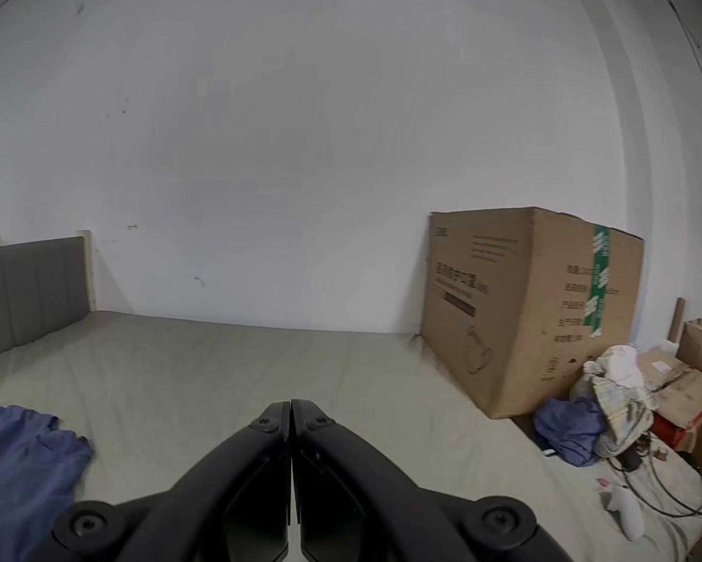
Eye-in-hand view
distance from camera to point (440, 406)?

Depth: 67.9cm.

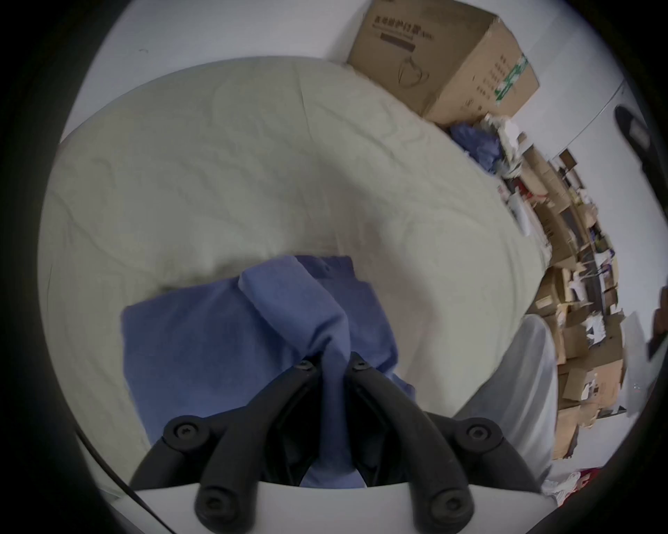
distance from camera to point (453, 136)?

Depth: 48.2cm.

